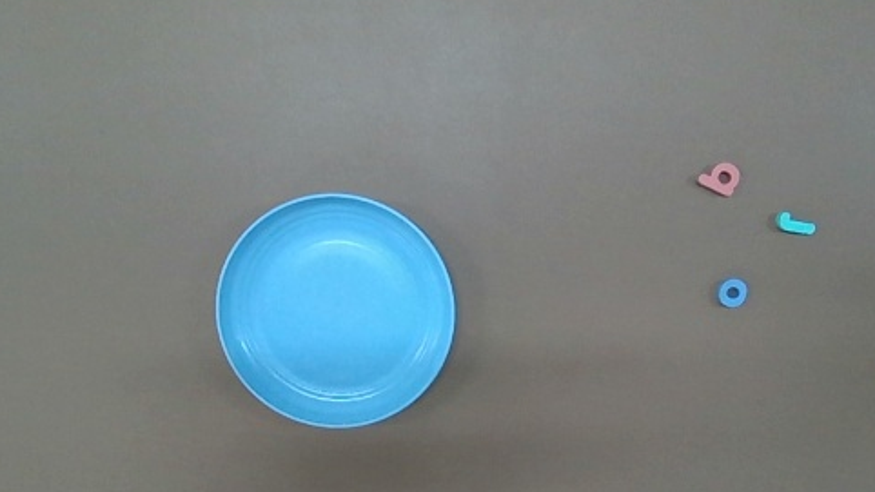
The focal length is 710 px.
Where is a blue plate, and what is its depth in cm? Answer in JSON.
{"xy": [334, 296], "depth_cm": 60.1}
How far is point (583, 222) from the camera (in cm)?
59.8
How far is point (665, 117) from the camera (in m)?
0.58
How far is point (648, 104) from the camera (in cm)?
58.0
